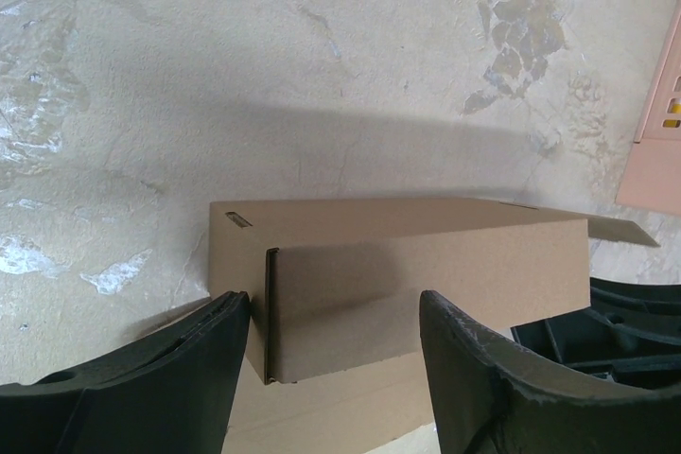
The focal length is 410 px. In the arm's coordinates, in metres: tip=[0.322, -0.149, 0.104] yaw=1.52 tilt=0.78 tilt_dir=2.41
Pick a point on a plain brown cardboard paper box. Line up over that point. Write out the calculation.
Plain brown cardboard paper box: at (335, 262)
Going straight down, the gripper lands at: (332, 299)
Offset right in the image: about -0.001 m
Offset up in the image: about 0.015 m
Image right, in the arm's axes = (cos(yaw), sin(yaw)) = (cos(1.52), sin(1.52)) = (0.051, 0.999)
Image up, in the arm's axes = (-sin(yaw), cos(yaw)) = (-0.999, 0.051)
Move = offset right * image right + offset up * image up = -0.001 * (0.051, 0.999) + 0.015 * (-0.999, 0.051) = (-0.015, 0.000) m
New position = tip + move = (0.322, -0.149) + (-0.015, 0.000) = (0.307, -0.149) m
Distance to move = sqrt((-0.015)^2 + 0.000^2) = 0.015 m
Lined up before the move (within 0.02 m)? 0.015 < 0.02, so yes
